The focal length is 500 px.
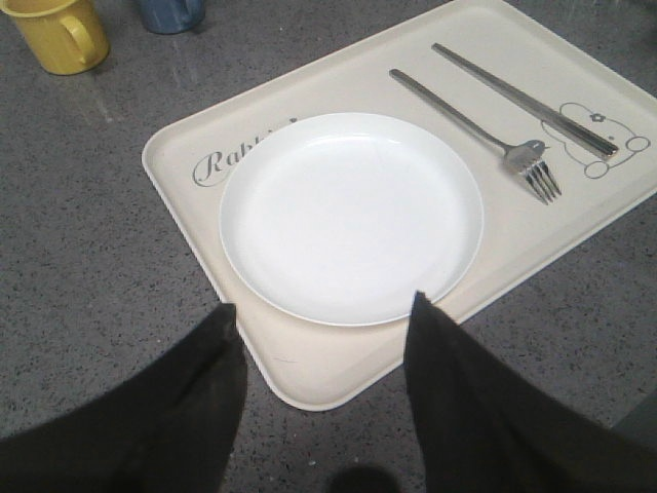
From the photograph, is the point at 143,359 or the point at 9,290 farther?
the point at 9,290

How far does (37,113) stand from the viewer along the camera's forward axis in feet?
1.493

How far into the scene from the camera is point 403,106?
0.435 meters

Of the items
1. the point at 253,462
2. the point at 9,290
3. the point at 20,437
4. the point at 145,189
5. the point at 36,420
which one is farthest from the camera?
the point at 145,189

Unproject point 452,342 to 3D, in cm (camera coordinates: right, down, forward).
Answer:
(2.4, 2.3, 9.7)

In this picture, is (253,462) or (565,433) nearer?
(565,433)

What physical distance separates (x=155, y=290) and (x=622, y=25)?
19.00 inches

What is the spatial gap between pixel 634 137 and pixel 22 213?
0.479 m

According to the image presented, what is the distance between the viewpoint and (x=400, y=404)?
0.291m

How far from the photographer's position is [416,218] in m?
0.363

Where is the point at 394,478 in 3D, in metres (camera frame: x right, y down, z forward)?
(0.035, 0.135, 0.270)

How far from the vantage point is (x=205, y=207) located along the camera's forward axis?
380mm

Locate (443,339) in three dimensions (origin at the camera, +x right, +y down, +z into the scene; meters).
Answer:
(0.022, 0.023, 0.099)

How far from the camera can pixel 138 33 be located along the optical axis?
52.0cm

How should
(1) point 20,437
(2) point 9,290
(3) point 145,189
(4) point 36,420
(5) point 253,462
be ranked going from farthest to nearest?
(3) point 145,189, (2) point 9,290, (4) point 36,420, (5) point 253,462, (1) point 20,437

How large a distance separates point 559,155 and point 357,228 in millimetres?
171

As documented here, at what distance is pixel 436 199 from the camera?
371mm

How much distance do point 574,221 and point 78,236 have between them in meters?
0.358

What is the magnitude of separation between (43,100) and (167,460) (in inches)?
19.03

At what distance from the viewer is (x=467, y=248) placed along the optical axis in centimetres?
33.9

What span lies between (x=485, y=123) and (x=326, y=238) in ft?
0.562

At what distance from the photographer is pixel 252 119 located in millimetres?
434

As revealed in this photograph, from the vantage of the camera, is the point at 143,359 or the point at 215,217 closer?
the point at 143,359
